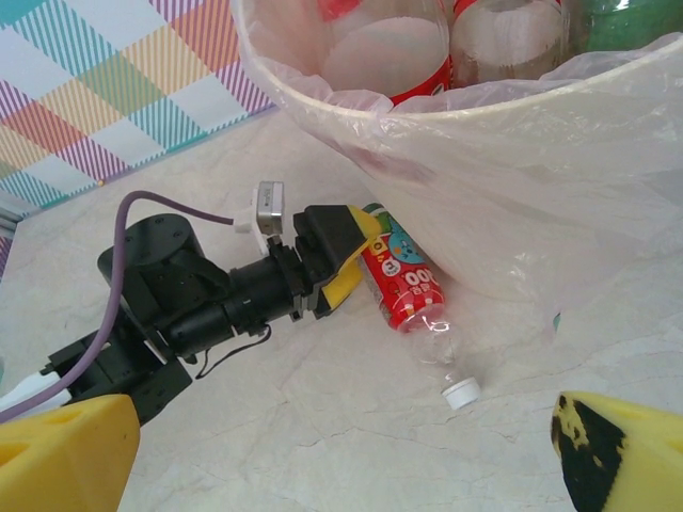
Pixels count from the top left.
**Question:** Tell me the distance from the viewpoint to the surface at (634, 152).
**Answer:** roughly 5.6 inches

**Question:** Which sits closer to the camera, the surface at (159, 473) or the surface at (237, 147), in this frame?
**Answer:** the surface at (159, 473)

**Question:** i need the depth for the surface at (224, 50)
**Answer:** roughly 22.7 inches

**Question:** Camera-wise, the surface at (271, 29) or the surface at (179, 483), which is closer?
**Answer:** the surface at (271, 29)

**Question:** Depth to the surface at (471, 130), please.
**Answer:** roughly 5.5 inches

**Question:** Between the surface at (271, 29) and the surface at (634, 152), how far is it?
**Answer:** roughly 7.1 inches

